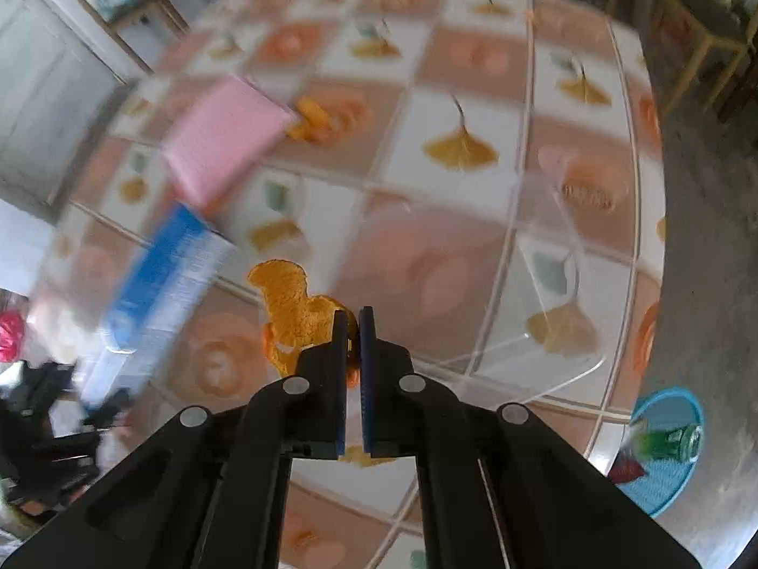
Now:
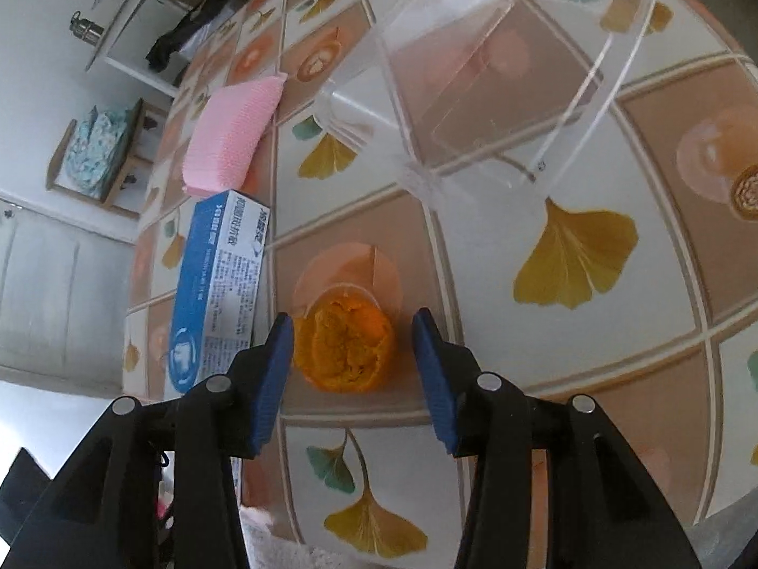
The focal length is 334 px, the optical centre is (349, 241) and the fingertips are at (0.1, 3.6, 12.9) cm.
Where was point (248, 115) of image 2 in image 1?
[241, 143]
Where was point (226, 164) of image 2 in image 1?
[203, 178]
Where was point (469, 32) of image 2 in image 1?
[442, 231]
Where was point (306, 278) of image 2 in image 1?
[217, 323]
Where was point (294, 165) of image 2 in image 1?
[249, 222]
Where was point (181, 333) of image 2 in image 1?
[126, 304]
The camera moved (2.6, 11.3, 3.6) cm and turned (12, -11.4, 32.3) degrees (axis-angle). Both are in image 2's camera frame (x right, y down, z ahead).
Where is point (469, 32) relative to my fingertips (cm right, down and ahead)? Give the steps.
Match in image 1: (442, 231)
Lens distortion: too large to triangulate
Estimated depth: about 15.5 cm
Right of the camera: about 6.9 cm
Down from the camera: about -12.0 cm
From the fingertips = (right, down, depth) - fingertips = (6.9, -12.0, 15.5) - (0.1, 3.6, 12.9) = (6.8, -15.6, 2.6) cm
Between the fingers? no
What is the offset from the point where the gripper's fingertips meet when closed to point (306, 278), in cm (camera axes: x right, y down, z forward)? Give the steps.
Match in image 1: (217, 323)
Lens distortion: too large to triangulate
Estimated depth: about 17.4 cm
Right of the camera = (x - centre x) * depth / focal length = (306 - 349) * 17.4 / 334 = -2.2 cm
Down from the camera = (y - centre y) * depth / focal length = (278 - 241) * 17.4 / 334 = 1.9 cm
From the fingertips = (right, down, depth) - fingertips = (-2.2, 1.9, 17.4) - (0.1, 3.6, 12.9) = (-2.3, -1.7, 4.5) cm
Between the fingers? no
